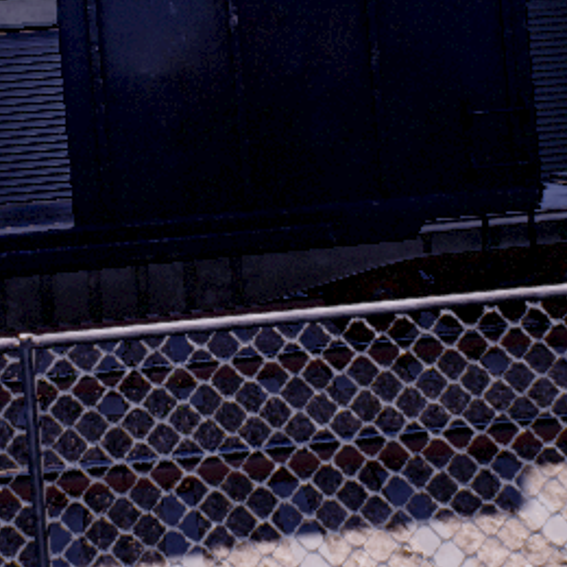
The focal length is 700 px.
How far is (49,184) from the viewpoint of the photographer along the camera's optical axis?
446 inches

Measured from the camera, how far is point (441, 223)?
7.17 meters

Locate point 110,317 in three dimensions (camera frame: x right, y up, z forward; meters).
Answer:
(-1.69, -0.30, 6.82)

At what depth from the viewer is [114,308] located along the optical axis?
268 inches

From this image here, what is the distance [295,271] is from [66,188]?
5895 mm

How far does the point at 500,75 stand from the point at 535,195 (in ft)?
4.00

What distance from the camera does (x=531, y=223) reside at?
7325 millimetres

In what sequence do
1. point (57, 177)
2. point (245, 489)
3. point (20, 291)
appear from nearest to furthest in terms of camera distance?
point (245, 489), point (20, 291), point (57, 177)

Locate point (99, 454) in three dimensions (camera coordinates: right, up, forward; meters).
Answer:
(-1.59, -1.40, 6.24)

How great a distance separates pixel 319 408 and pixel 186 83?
3.22 m

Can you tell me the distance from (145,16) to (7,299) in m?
3.01

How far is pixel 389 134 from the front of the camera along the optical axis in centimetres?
684

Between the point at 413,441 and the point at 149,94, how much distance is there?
3613 mm

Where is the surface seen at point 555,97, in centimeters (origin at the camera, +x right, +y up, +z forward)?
(479, 339, 1286)

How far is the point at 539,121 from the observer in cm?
1289

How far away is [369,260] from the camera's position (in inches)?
285

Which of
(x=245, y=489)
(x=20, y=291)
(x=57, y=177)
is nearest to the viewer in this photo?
(x=245, y=489)

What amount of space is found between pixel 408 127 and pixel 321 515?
3589mm

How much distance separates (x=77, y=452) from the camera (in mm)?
6262

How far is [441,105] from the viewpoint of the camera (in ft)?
22.6

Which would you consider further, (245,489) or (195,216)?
(195,216)

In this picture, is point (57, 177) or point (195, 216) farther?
point (57, 177)
